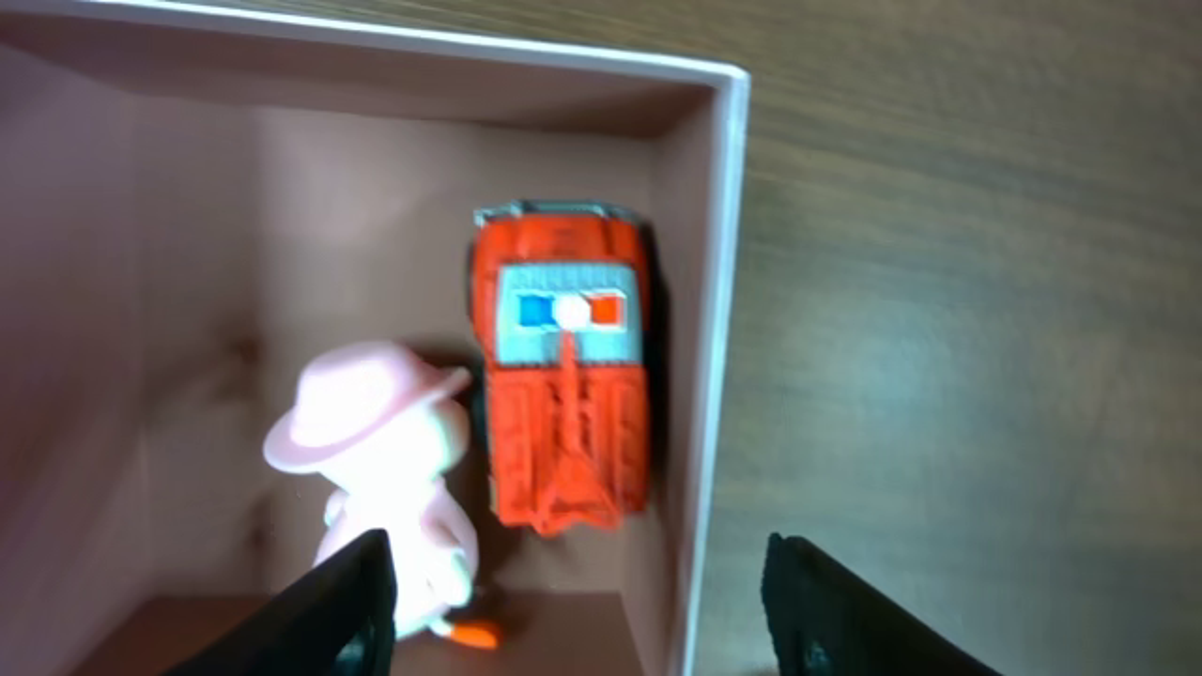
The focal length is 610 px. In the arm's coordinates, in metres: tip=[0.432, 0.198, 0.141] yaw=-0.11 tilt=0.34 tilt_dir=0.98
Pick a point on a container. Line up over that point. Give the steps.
Container: pixel (256, 158)
Where the gripper would land: (550, 425)
Offset right in the picture: about -0.100 m
Offset up in the picture: about 0.083 m
Picture right, in the arm's axes = (cos(yaw), sin(yaw)) = (cos(-0.11), sin(-0.11)) = (0.994, -0.110)
Picture up, in the arm's axes = (-sin(yaw), cos(yaw)) = (0.110, 0.994)
Move = offset right * picture right + offset up * picture up = -0.100 * (0.994, -0.110) + 0.083 * (0.110, 0.994) = (-0.090, 0.094) m
Goal = tip + move = (0.432, 0.198) + (-0.090, 0.094) = (0.342, 0.292) m
Length of the move = sqrt((-0.090)^2 + 0.094^2) = 0.130 m
Lined up before the move (within 0.02 m)? 0.130 >= 0.02, so no
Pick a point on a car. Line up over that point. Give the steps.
Car: pixel (556, 260)
Where the gripper would land: (550, 425)
Offset right in the picture: about 0.003 m
Offset up in the picture: about 0.047 m
Picture right, in the arm's axes = (cos(yaw), sin(yaw)) = (cos(-0.11), sin(-0.11)) = (0.994, -0.110)
Picture up, in the arm's axes = (-sin(yaw), cos(yaw)) = (0.110, 0.994)
Move = offset right * picture right + offset up * picture up = 0.003 * (0.994, -0.110) + 0.047 * (0.110, 0.994) = (0.008, 0.046) m
Goal = tip + move = (0.432, 0.198) + (0.008, 0.046) = (0.440, 0.244) m
Length of the move = sqrt(0.008^2 + 0.046^2) = 0.047 m
Lined up before the move (within 0.02 m)? 0.047 >= 0.02, so no
